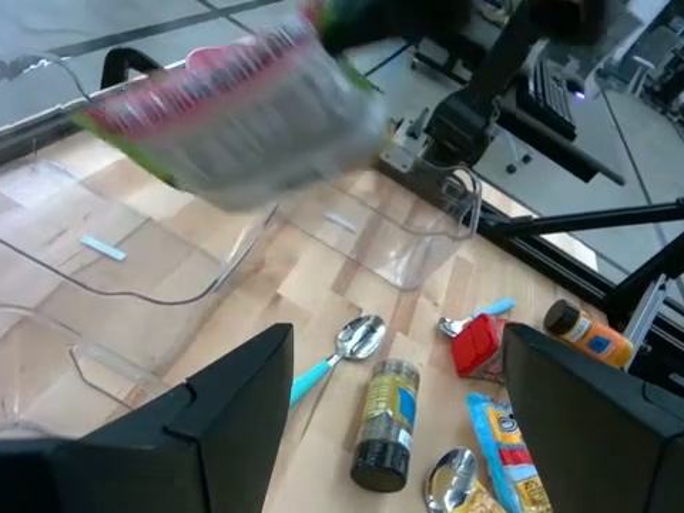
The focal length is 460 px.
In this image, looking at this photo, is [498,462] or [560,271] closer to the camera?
[498,462]

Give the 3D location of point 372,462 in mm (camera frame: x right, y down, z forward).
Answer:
(23, 154, 342)

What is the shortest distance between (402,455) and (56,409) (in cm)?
24.7

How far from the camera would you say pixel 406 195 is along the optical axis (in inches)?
27.78

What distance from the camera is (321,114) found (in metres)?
0.23

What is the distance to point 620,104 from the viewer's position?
4782 mm

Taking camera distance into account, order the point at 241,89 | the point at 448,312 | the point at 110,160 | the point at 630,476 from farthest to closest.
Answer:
the point at 448,312
the point at 110,160
the point at 241,89
the point at 630,476

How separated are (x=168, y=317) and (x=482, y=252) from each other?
46.3 centimetres

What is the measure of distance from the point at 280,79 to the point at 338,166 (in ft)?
0.19

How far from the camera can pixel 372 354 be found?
46.4cm

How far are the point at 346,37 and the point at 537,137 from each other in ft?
3.22

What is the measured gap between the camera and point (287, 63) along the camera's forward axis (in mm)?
216

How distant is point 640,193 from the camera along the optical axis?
3669 millimetres

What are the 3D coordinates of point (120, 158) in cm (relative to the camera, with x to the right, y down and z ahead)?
(-23.7, -10.4, 50.3)

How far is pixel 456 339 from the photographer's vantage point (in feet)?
1.67

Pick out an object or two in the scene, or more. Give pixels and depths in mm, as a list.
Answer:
- packet (235, 121): 227 mm

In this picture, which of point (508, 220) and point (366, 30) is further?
point (508, 220)

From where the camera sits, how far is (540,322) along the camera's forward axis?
629 mm
